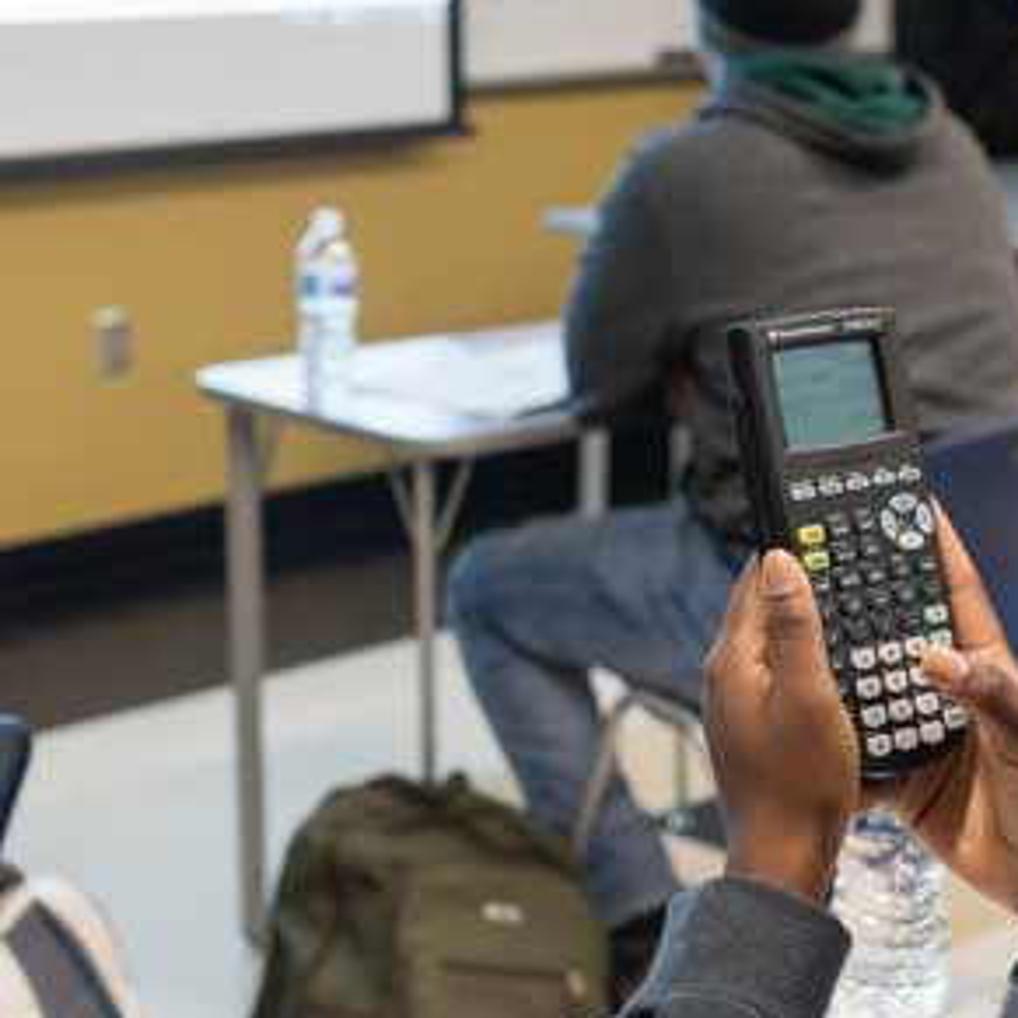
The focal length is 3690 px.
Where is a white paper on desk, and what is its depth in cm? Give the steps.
Pixel: (470, 372)
Edges: (355, 369), (564, 376)
Size in pixels = √((564 − 355)² + (376 − 369)²) = 209 px
Physical size ≈ 22.3 cm
Depth = focal length × physical size ÷ size in pixels = 3690 × 22.3 ÷ 209 = 393.7 cm
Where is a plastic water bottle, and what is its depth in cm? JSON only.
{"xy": [890, 925], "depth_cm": 246.3}
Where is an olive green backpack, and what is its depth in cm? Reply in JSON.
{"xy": [414, 949], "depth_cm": 339.8}
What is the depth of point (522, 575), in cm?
376.4
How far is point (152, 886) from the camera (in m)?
4.004
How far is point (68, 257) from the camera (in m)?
4.858
